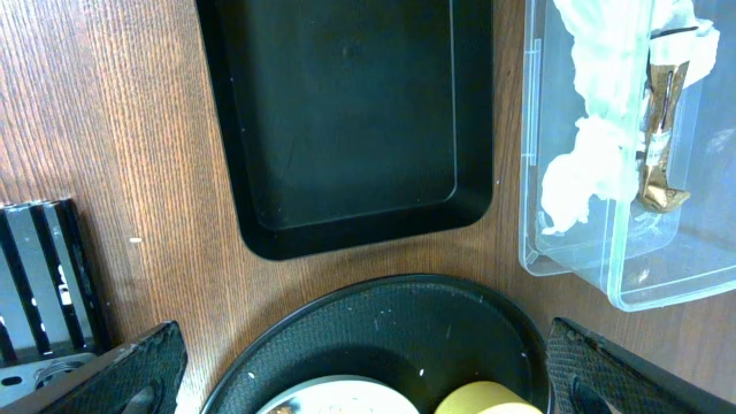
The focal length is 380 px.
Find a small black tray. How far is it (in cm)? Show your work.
Pixel: (353, 78)
Endpoints: (221, 129), (491, 129)
Span in pixels = 491 - 221 = 270 px
Physical span ≈ 20.1 cm
Depth = focal length * physical span / span in pixels = 380 * 20.1 / 270 = 28.3 cm
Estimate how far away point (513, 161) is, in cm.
33.5
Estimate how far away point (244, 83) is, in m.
0.260
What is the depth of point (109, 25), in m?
0.233
